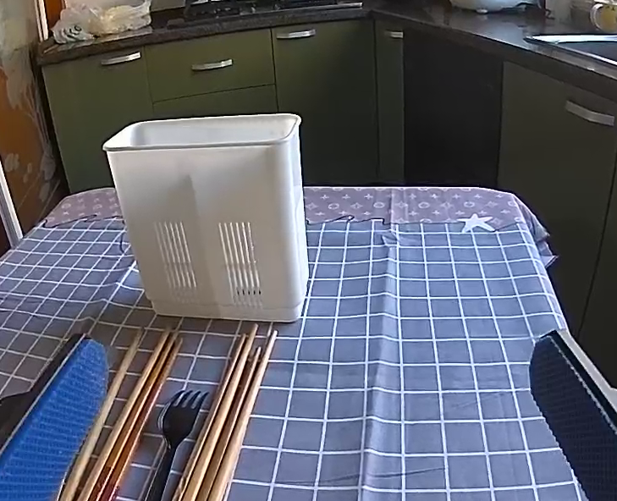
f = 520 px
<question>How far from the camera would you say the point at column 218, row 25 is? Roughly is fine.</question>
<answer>Roughly 173 centimetres from the viewpoint.</answer>
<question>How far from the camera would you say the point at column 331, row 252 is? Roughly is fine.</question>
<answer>Roughly 51 centimetres from the viewpoint.</answer>
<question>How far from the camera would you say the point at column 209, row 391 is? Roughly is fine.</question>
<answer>Roughly 36 centimetres from the viewpoint.</answer>
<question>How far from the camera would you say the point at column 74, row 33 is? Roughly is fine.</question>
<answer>Roughly 179 centimetres from the viewpoint.</answer>
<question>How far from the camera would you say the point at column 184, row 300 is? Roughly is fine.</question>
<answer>Roughly 43 centimetres from the viewpoint.</answer>
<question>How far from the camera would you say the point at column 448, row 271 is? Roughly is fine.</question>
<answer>Roughly 47 centimetres from the viewpoint.</answer>
